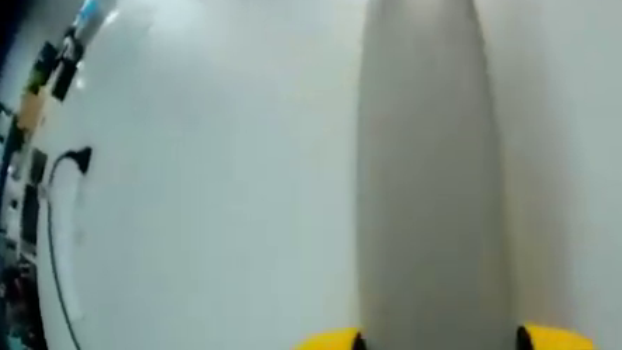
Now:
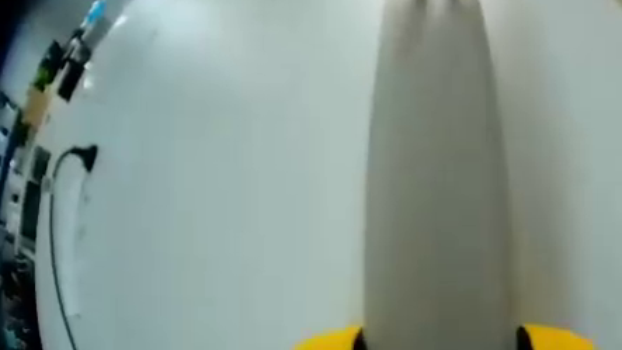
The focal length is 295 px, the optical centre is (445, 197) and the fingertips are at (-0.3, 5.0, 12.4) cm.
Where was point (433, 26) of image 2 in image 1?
[423, 13]
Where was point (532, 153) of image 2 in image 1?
[524, 148]
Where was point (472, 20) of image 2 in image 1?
[464, 6]
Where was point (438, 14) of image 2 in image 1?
[429, 1]
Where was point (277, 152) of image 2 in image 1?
[264, 150]
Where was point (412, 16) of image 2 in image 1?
[400, 2]
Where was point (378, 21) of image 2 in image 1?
[365, 9]
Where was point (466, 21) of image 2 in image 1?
[458, 7]
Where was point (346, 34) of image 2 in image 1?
[335, 24]
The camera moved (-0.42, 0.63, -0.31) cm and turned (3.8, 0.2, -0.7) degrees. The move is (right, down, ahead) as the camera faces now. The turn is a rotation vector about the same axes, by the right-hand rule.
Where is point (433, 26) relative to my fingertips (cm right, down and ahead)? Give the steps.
Same point in image 1: (423, 13)
Lens distortion: too large to triangulate
Depth ≈ 13.0 cm
Right of the camera ≈ -0.6 cm
Down from the camera ≈ -8.6 cm
From the fingertips = (right, down, depth) - fingertips = (-0.6, -8.6, 13.0) - (-0.3, 5.0, 12.4) = (-0.3, -13.6, 0.6) cm
Between the fingers? no
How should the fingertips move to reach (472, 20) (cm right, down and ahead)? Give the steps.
Same point in image 1: (464, 6)
Lens distortion: too large to triangulate
Depth ≈ 13.4 cm
Right of the camera ≈ 1.4 cm
Down from the camera ≈ -9.3 cm
From the fingertips = (right, down, depth) - fingertips = (1.4, -9.3, 13.4) - (-0.3, 5.0, 12.4) = (1.7, -14.3, 1.0) cm
Between the fingers? no
